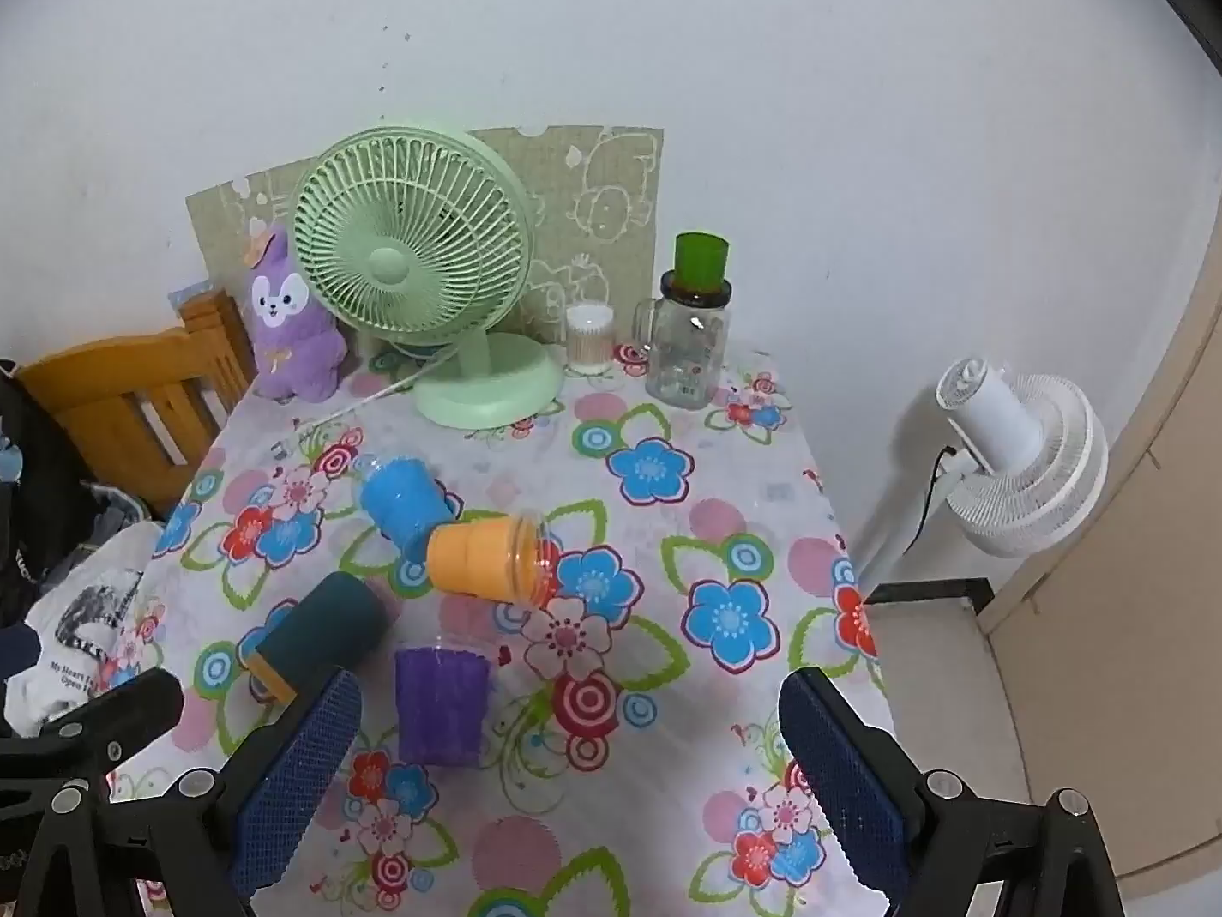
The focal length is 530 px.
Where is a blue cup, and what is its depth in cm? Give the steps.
Position in the image: (399, 496)
Edge pixels: (376, 524), (434, 480)
Size in the image = √((434 - 376)² + (524 - 480)²) = 73 px
Physical size ≈ 6.3 cm
Distance from the camera = focal length × physical size / size in the image = 530 × 6.3 / 73 = 45.7 cm
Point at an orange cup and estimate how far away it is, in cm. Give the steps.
Position in the image: (489, 558)
Edge pixels: (490, 517), (490, 600)
Size in the image = 600 - 517 = 83 px
Physical size ≈ 6.2 cm
Distance from the camera = focal length × physical size / size in the image = 530 × 6.2 / 83 = 39.6 cm
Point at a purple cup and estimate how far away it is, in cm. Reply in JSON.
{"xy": [442, 685], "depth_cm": 31.7}
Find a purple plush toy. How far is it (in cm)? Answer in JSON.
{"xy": [298, 345], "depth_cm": 55.5}
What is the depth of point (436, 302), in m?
0.406
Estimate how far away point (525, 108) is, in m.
0.437
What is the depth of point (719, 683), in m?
0.376
